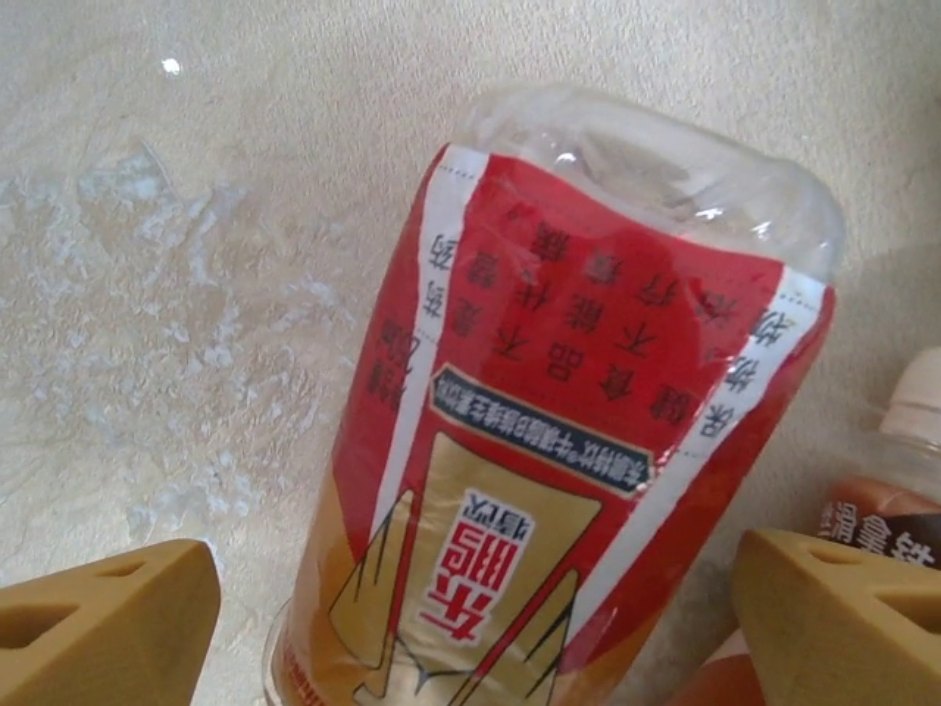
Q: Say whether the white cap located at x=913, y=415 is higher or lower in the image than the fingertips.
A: In the image, the white cap located at x=913, y=415 appears higher than the fingertips.
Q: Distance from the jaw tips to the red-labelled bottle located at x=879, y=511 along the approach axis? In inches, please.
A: About 0.4 in, forward only.
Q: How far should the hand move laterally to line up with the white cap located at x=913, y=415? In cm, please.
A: Something like 8.5 cm right.
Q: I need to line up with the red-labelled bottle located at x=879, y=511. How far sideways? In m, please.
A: Looks like 0.074 m right.
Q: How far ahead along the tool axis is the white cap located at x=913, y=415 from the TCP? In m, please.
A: Around 0.023 m forward.
